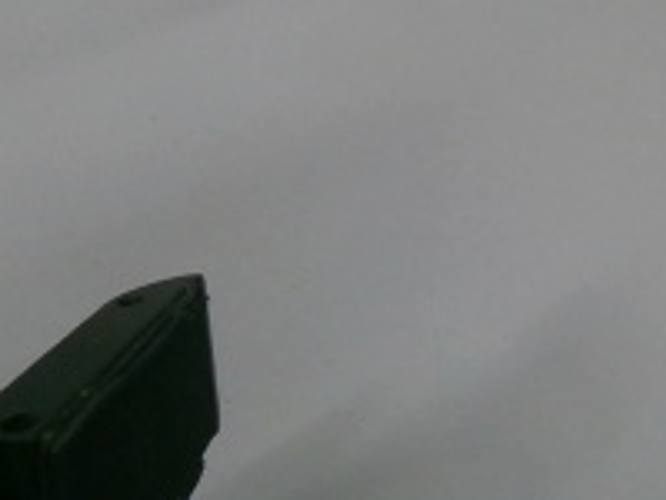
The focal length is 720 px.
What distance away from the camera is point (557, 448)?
0.12 meters

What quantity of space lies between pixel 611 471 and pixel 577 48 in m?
0.12

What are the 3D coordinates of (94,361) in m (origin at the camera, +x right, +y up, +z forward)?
(-0.023, -0.011, 0.075)

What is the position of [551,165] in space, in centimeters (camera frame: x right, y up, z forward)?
(5.1, 2.0, 16.5)

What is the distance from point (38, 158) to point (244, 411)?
77 millimetres

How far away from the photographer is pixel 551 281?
5.73 inches

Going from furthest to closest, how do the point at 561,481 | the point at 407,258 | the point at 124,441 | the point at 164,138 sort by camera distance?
1. the point at 164,138
2. the point at 407,258
3. the point at 561,481
4. the point at 124,441

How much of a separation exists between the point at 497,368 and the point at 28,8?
0.494 feet

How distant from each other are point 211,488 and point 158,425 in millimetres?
47

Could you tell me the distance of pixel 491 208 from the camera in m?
0.16

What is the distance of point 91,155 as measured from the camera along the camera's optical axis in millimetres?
167

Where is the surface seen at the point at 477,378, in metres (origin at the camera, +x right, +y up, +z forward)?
(0.027, -0.024, 0.133)

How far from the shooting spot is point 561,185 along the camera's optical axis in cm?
16.1

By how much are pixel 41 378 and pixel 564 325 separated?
3.91 inches

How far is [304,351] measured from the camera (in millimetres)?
137

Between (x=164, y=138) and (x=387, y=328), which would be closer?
(x=387, y=328)

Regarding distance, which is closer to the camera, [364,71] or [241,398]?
[241,398]

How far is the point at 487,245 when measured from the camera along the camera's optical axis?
5.97 inches

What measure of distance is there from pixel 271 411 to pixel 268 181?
0.177ft

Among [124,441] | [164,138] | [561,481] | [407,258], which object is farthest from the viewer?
[164,138]

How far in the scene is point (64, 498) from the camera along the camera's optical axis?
6.5cm

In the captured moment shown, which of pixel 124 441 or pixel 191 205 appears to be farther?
pixel 191 205

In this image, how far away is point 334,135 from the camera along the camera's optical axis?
17.1 centimetres
